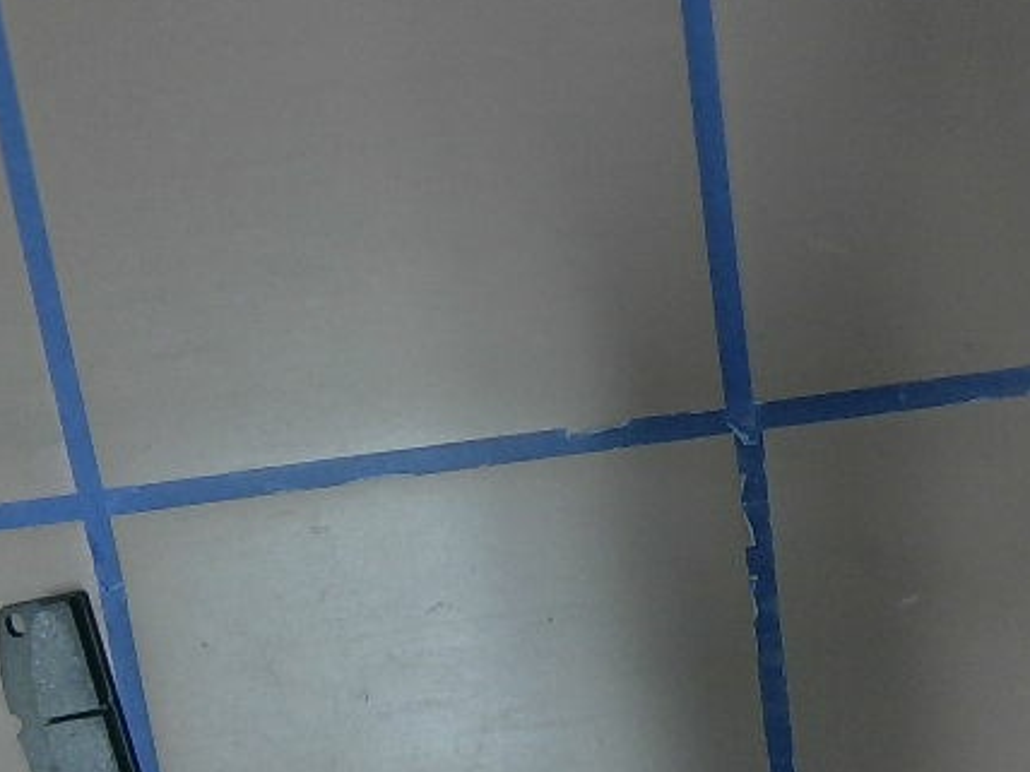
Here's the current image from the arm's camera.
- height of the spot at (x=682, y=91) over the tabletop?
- 0.0 centimetres
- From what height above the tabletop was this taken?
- 40.0 centimetres
